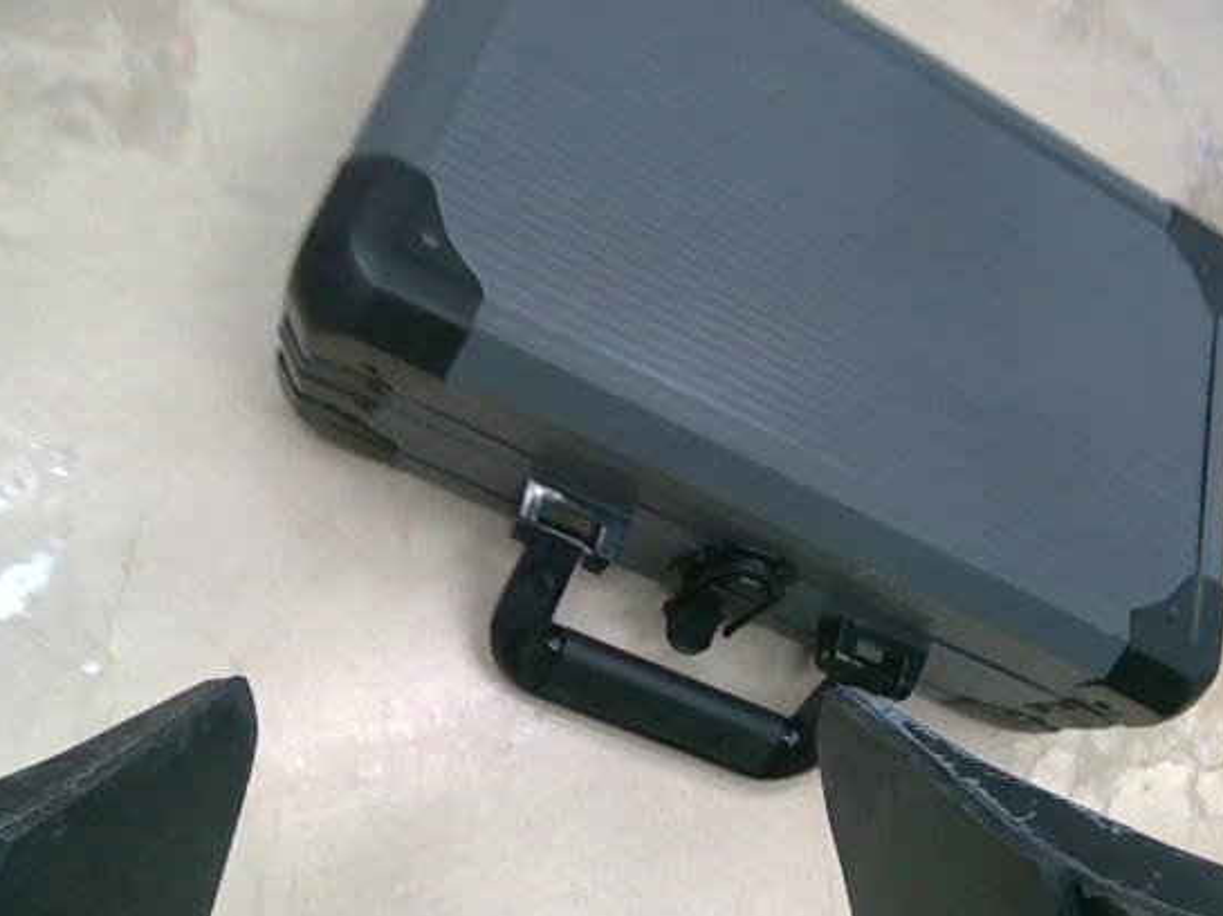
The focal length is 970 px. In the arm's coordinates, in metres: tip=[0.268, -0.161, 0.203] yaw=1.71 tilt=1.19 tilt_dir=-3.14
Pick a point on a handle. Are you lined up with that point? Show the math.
Handle: pixel (566, 667)
Spot straight below the gripper: (369, 790)
Gap right in the image ≈ 0.060 m
Gap up in the image ≈ 0.041 m
Image right, in the arm's axes = (cos(yaw), sin(yaw)) = (cos(1.71), sin(1.71)) = (-0.139, 0.990)
Image up, in the arm's axes = (-sin(yaw), cos(yaw)) = (-0.990, -0.139)
Move = gap right × image right + gap up × image up = 0.060 × (-0.139, 0.990) + 0.041 × (-0.990, -0.139) = (-0.049, 0.054) m
Target = tip + move = (0.268, -0.161) + (-0.049, 0.054) = (0.219, -0.107) m
Distance to move = √((-0.049)² + 0.054²) = 0.073 m
Lined up (within 0.02 m)? 0.073 ≥ 0.02, so no
